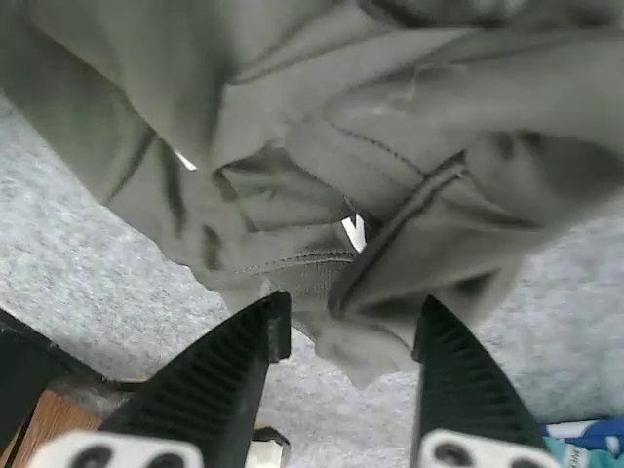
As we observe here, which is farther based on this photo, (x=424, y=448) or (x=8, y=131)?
(x=8, y=131)

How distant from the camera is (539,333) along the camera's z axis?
0.200m

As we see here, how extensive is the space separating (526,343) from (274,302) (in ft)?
0.453

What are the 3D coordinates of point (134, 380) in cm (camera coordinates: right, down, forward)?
(-10.8, 8.4, 25.4)

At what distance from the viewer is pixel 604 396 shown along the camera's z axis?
8.73 inches

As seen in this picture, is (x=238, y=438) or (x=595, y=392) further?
(x=595, y=392)

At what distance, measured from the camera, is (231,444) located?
0.085m

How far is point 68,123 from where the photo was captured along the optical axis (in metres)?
0.154

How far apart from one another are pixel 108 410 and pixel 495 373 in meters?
0.259

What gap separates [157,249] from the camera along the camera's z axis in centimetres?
19.0

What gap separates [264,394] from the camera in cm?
24.9

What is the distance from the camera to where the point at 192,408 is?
86mm

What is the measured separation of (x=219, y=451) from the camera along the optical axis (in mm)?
80

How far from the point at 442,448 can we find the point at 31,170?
0.176 metres

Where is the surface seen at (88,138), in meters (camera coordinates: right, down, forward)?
(-0.083, -0.034, 0.157)

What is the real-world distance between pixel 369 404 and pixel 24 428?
0.688 ft

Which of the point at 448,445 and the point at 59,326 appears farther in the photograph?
the point at 59,326

